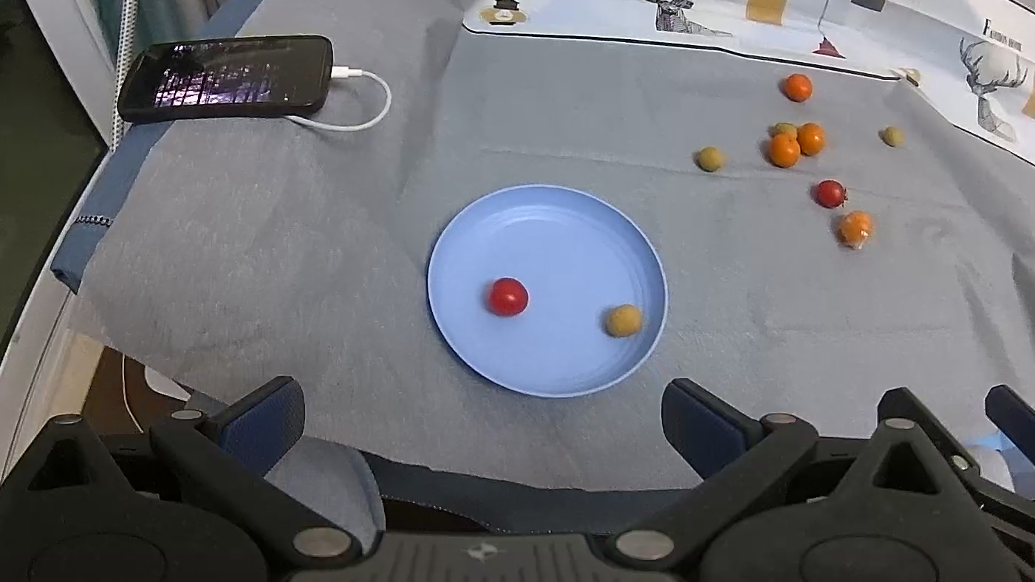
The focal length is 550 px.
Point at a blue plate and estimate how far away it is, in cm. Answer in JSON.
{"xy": [582, 261], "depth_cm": 48.0}
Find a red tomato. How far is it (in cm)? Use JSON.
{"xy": [508, 294], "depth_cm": 43.7}
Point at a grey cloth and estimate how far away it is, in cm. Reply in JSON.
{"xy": [262, 247], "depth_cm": 32.4}
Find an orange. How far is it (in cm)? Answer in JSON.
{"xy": [812, 137], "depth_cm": 56.1}
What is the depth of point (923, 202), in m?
0.547
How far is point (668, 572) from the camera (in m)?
0.055
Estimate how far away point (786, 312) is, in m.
0.468
